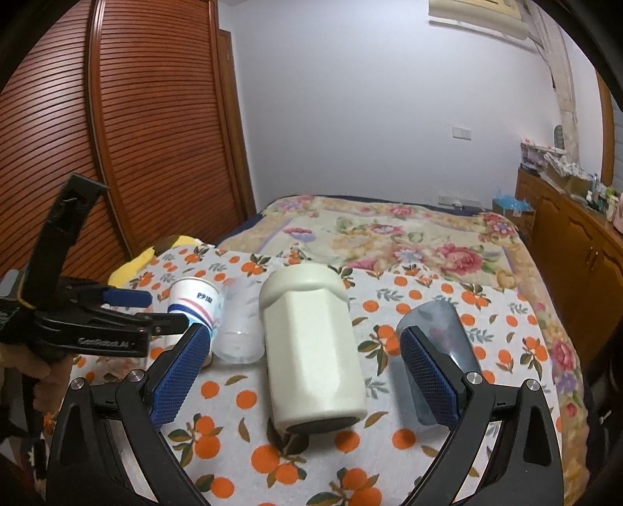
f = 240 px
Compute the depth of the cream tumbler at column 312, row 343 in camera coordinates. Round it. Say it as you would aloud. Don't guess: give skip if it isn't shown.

sixteen centimetres

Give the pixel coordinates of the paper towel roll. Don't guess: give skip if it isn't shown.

skip

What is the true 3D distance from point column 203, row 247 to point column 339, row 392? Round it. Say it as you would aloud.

forty centimetres

